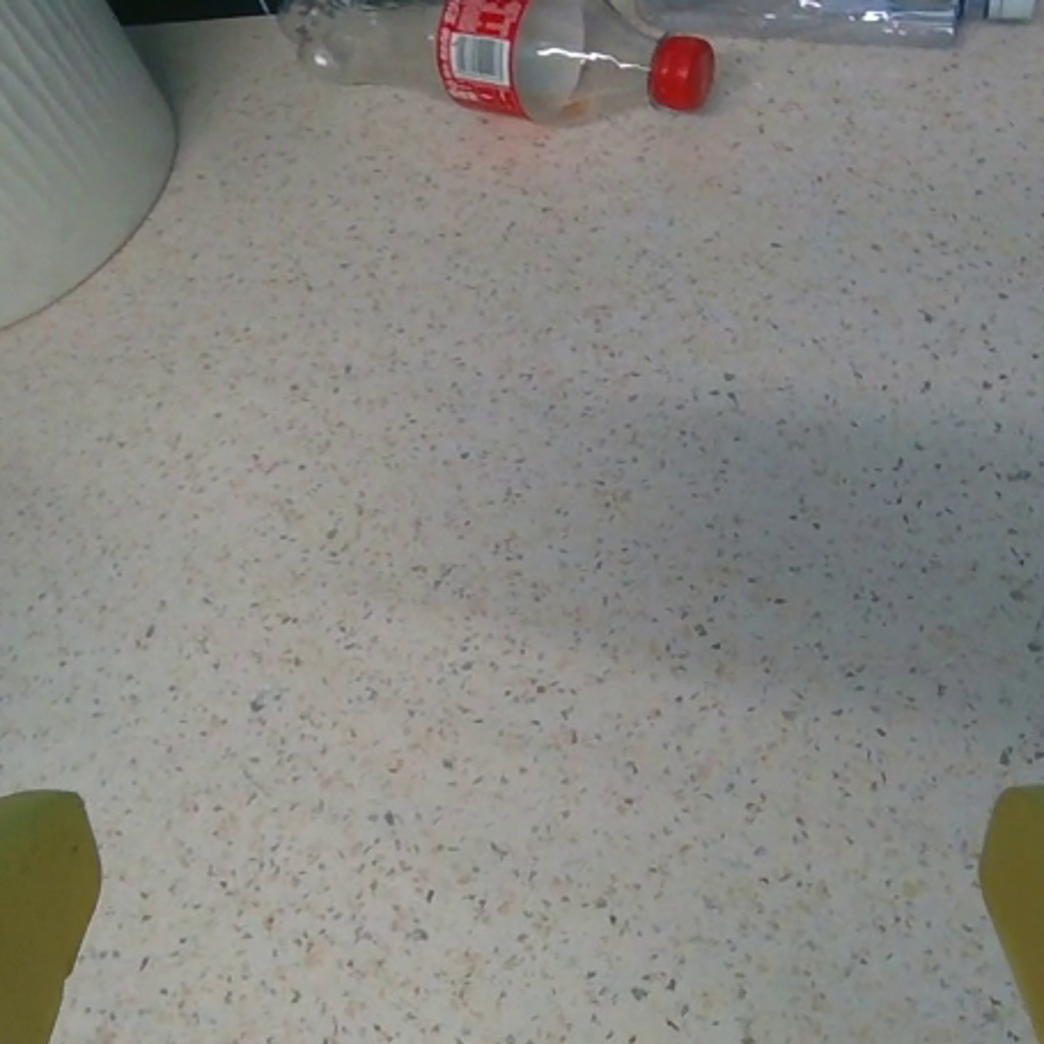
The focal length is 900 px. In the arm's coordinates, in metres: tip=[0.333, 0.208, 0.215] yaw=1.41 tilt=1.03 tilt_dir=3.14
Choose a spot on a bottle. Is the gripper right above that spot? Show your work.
Bottle: at (526, 47)
Where the gripper would land: (707, 974)
Offset right in the image: about -0.036 m
Offset up in the image: about 0.371 m
Image right, in the arm's axes = (cos(yaw), sin(yaw)) = (cos(1.41), sin(1.41)) = (0.160, 0.987)
Image up, in the arm's axes = (-sin(yaw), cos(yaw)) = (-0.987, 0.160)
Move = offset right * image right + offset up * image up = -0.036 * (0.160, 0.987) + 0.371 * (-0.987, 0.160) = (-0.372, 0.024) m
Goal = tip + move = (0.333, 0.208) + (-0.372, 0.024) = (-0.039, 0.232) m
Length of the move = sqrt((-0.372)^2 + 0.024^2) = 0.373 m
Lined up (within 0.02 m)? 0.373 >= 0.02, so no
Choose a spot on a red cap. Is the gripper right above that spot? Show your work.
Red cap: at (684, 67)
Where the gripper would land: (707, 974)
Offset right in the image: about 0.033 m (measured in the arm's xy plane; from this camera angle, the point appears left of the landing spot)
Offset up in the image: about 0.343 m
Image right, in the arm's axes = (cos(yaw), sin(yaw)) = (cos(1.41), sin(1.41)) = (0.160, 0.987)
Image up, in the arm's axes = (-sin(yaw), cos(yaw)) = (-0.987, 0.160)
Move = offset right * image right + offset up * image up = 0.033 * (0.160, 0.987) + 0.343 * (-0.987, 0.160) = (-0.333, 0.087) m
Goal = tip + move = (0.333, 0.208) + (-0.333, 0.087) = (0.000, 0.295) m
Length of the move = sqrt((-0.333)^2 + 0.087^2) = 0.344 m
Lined up (within 0.02 m)? 0.344 >= 0.02, so no
